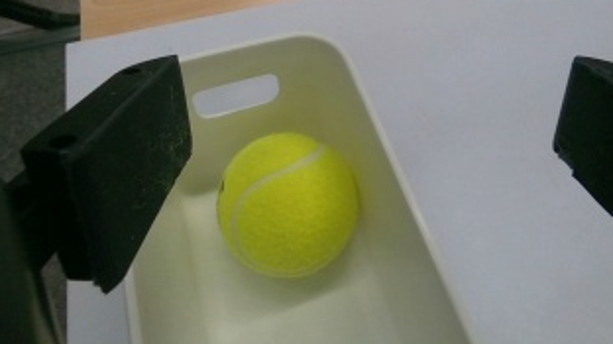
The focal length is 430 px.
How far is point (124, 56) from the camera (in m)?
0.30
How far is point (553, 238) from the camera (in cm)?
23.1
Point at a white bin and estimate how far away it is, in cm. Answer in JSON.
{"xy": [362, 105], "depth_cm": 17.1}
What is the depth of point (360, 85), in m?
0.17
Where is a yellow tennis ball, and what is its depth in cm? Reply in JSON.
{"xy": [289, 203], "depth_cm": 18.7}
